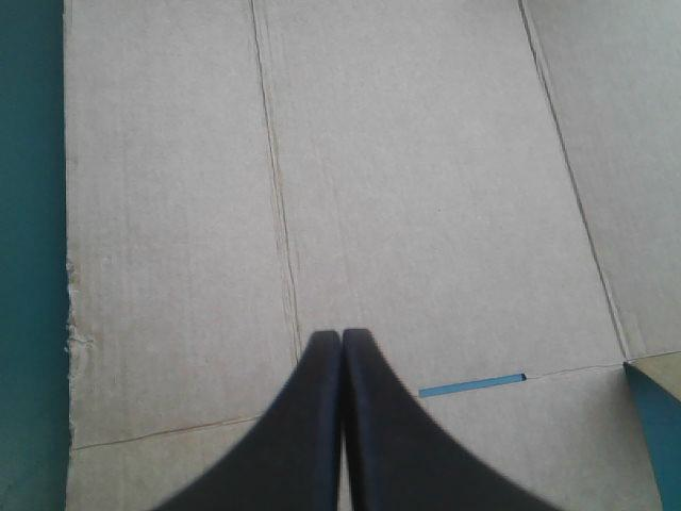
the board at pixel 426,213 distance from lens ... 29.9 cm
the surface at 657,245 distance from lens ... 32.1 cm
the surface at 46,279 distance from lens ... 25.0 cm
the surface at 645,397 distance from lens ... 28.2 cm
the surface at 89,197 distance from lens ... 26.5 cm
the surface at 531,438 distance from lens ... 27.4 cm
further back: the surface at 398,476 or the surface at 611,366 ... The surface at 611,366
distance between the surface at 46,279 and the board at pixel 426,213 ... 19.6 cm
